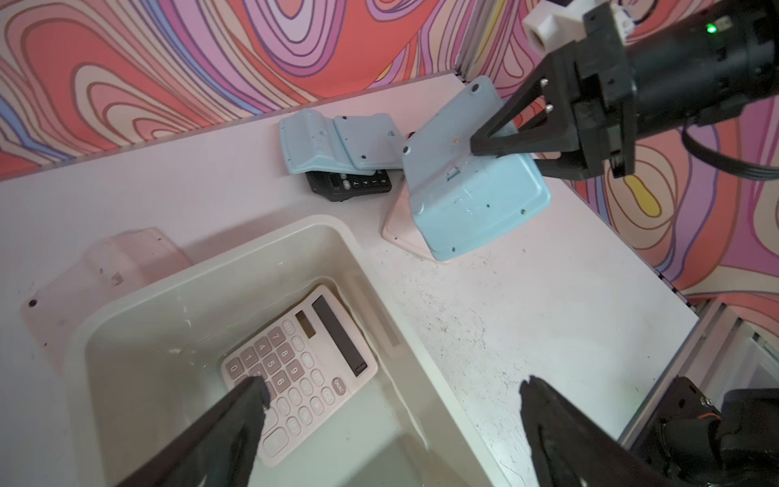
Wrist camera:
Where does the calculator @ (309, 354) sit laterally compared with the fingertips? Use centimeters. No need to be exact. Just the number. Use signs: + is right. -9
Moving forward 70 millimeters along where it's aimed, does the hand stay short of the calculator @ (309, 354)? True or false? true
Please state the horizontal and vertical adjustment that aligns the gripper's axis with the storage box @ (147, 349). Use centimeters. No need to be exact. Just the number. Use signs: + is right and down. (-21, 10)
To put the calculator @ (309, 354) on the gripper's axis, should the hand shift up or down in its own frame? down
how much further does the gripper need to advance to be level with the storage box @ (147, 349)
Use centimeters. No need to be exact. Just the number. 11
